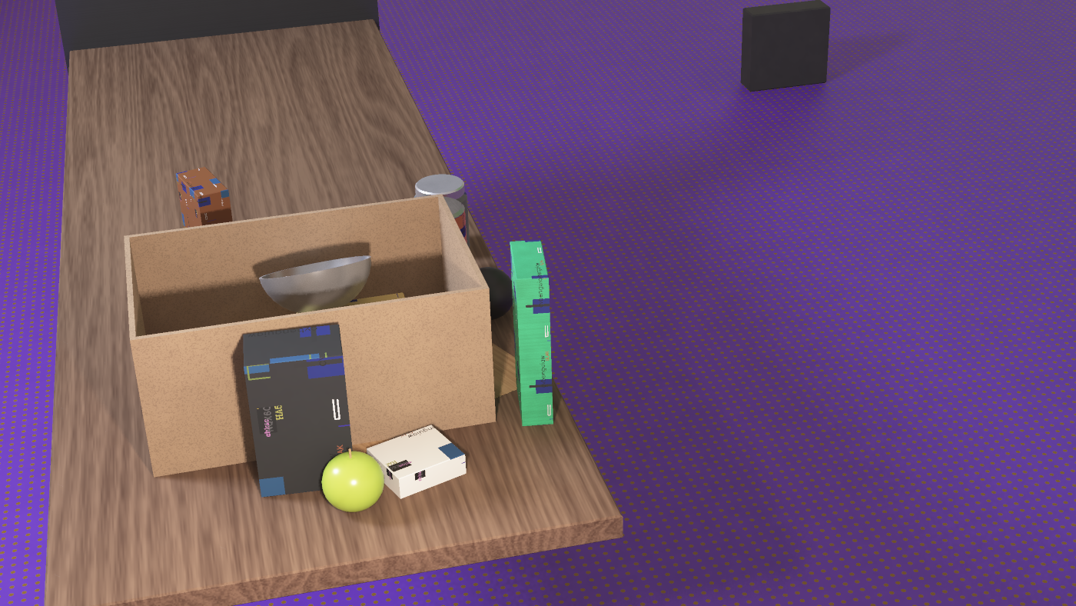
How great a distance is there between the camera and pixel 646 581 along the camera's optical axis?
8.807 feet

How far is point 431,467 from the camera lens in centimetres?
167.7

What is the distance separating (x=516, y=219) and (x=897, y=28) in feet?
6.025

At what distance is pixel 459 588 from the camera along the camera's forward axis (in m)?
2.682

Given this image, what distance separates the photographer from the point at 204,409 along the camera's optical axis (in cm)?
169.8

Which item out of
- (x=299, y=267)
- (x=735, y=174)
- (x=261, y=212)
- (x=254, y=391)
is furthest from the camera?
(x=735, y=174)

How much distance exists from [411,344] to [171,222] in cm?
71.2

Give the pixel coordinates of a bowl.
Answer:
(318,284)

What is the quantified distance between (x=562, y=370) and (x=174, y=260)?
1.514 meters

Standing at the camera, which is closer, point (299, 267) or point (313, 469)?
point (313, 469)

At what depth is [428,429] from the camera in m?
1.740

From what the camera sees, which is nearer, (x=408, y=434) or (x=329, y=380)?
(x=329, y=380)

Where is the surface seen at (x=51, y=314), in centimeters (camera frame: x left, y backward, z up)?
(110.1, -359.5, -2.7)

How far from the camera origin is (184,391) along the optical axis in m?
1.682

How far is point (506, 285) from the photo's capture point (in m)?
1.980

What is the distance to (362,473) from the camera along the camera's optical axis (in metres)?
1.623

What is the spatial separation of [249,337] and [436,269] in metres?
0.375

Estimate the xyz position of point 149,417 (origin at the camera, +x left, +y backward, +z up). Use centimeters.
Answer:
(41.2, -168.6, -12.2)
